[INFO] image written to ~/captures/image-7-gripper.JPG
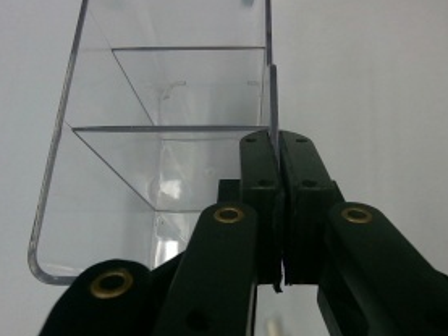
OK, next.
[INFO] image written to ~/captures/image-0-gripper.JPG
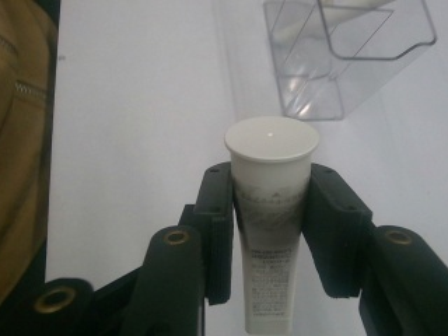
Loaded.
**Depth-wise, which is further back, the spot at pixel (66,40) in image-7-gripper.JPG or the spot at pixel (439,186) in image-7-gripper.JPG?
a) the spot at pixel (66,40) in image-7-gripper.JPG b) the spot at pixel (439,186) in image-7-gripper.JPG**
a)

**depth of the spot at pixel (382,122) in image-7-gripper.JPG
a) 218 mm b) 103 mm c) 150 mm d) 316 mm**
a)

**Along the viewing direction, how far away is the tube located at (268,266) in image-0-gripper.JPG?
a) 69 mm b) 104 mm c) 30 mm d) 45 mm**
b)

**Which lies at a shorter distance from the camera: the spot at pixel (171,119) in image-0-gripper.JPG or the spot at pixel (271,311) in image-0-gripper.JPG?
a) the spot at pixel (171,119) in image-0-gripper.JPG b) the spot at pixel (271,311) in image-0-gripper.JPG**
b)

